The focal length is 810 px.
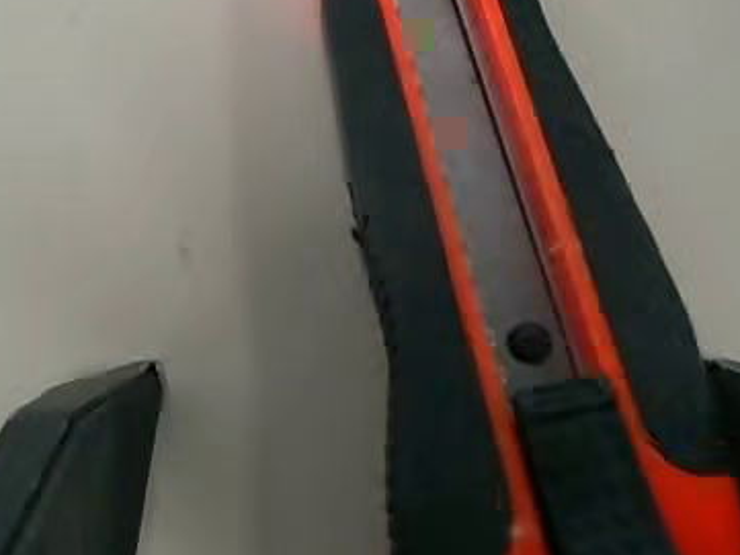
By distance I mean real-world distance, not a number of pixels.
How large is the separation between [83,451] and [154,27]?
7.9cm

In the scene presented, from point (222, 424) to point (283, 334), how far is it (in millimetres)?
14

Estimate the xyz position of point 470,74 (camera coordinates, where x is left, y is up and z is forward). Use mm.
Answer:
(-13, 27, 110)

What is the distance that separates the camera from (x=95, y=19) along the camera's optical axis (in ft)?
0.427

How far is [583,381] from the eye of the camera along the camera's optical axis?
0.081m

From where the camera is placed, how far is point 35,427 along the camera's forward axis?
73 mm

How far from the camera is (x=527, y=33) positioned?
10.6cm

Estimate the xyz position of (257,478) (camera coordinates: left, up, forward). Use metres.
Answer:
(0.014, -0.025, 0.097)

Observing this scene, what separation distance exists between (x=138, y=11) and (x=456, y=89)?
0.055m

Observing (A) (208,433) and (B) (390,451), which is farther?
(A) (208,433)

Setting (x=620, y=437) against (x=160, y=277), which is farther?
(x=160, y=277)

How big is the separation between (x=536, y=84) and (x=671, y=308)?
3.3 centimetres

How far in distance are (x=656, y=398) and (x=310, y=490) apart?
4.2 cm

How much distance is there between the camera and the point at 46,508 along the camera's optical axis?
0.213ft

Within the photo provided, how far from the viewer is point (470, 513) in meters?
0.074

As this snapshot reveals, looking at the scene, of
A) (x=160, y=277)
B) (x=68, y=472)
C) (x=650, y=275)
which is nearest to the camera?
(x=68, y=472)

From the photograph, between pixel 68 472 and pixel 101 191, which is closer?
pixel 68 472

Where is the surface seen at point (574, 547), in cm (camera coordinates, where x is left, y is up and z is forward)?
(-1.9, -2.5, 7.2)

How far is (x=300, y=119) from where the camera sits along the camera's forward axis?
0.121m

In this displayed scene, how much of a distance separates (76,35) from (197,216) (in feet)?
0.128

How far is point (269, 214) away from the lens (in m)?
0.114

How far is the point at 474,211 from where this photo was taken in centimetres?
10.0

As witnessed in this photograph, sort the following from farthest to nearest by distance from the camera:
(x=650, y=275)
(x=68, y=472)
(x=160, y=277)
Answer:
(x=160, y=277), (x=650, y=275), (x=68, y=472)
